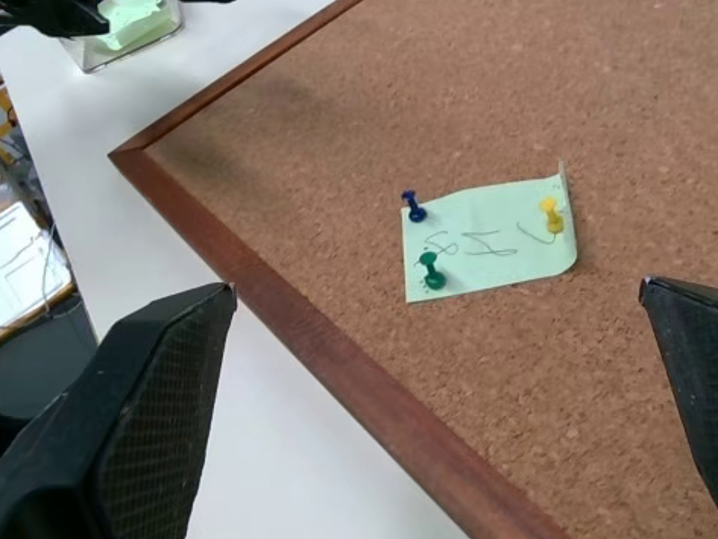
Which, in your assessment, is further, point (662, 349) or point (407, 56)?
point (407, 56)

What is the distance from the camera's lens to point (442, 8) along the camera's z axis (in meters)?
0.364

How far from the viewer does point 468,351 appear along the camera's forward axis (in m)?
0.204

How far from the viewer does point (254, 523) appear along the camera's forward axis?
195mm

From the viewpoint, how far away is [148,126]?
0.378m

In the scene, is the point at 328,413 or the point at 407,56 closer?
the point at 328,413

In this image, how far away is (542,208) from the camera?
21.9cm

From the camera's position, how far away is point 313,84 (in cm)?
35.2

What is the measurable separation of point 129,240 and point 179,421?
0.259 m

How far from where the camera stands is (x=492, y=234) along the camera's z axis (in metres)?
0.232

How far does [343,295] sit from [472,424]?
76mm

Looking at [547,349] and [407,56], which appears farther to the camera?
[407,56]

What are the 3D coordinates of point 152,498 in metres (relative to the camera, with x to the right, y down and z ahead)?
(-0.023, 0.026, 0.069)

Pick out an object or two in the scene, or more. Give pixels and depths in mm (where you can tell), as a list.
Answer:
- clear box (129, 20)
- green pushpin (433, 272): 226 mm
- yellow pushpin (553, 210): 218 mm
- blue pushpin (415, 208): 247 mm

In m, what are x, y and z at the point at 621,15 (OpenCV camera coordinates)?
(0.138, -0.133, 0.301)

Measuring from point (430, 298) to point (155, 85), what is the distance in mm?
323

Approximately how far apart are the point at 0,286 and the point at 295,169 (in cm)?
148.8

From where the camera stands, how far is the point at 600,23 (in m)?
0.302
